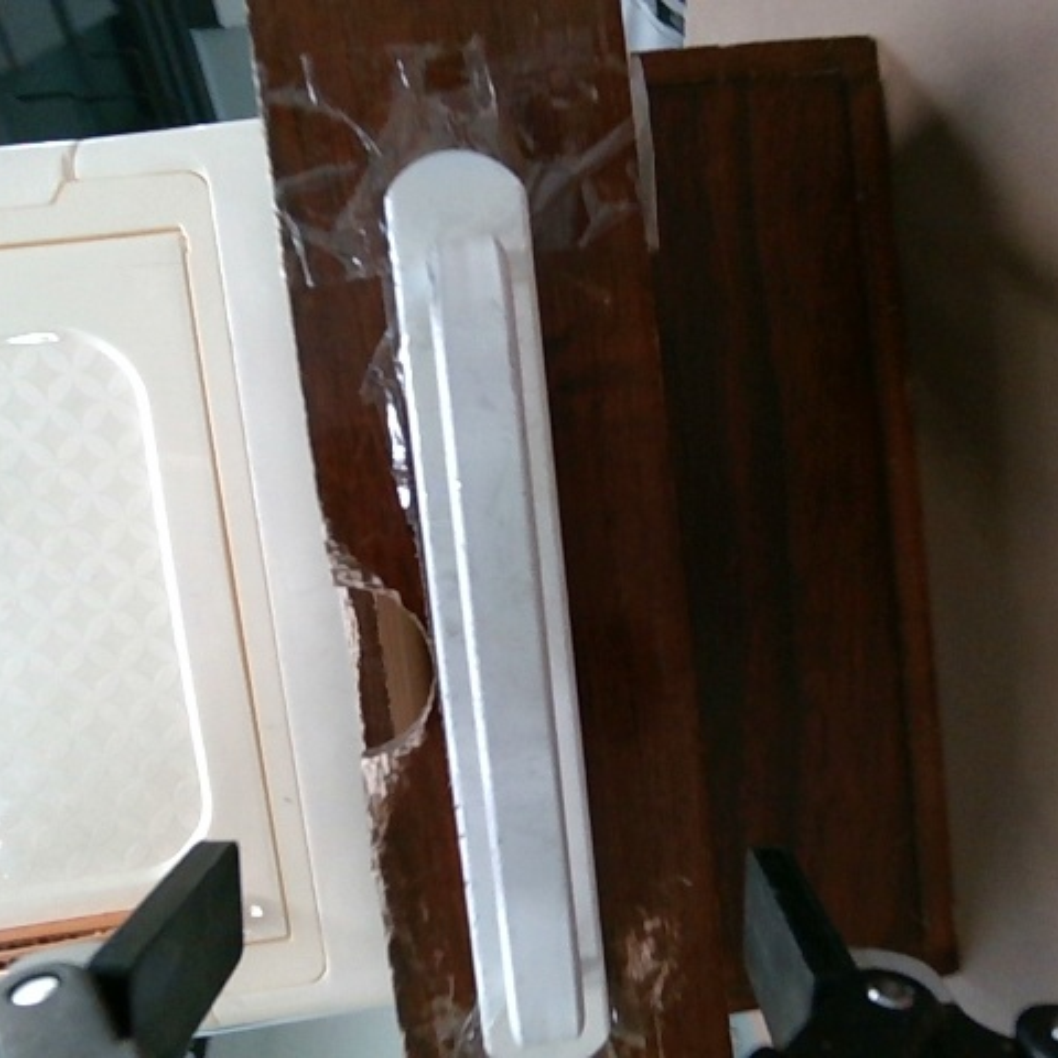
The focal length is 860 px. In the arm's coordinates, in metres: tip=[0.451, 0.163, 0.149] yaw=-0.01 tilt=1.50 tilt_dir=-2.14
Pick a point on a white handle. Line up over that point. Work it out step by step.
White handle: pixel (457, 208)
Spot straight below the gripper: right of the image
Offset right in the image: about -0.102 m
Offset up in the image: about 0.049 m
Image right, in the arm's axes = (cos(yaw), sin(yaw)) = (cos(-0.01), sin(-0.01)) = (1.000, -0.010)
Image up, in the arm's axes = (-sin(yaw), cos(yaw)) = (0.010, 1.000)
Move = offset right * image right + offset up * image up = -0.102 * (1.000, -0.010) + 0.049 * (0.010, 1.000) = (-0.102, 0.050) m
New position = tip + move = (0.451, 0.163) + (-0.102, 0.050) = (0.349, 0.213) m
Distance to move = sqrt((-0.102)^2 + 0.050^2) = 0.114 m
Lined up already (within 0.02 m)? 0.114 >= 0.02, so no
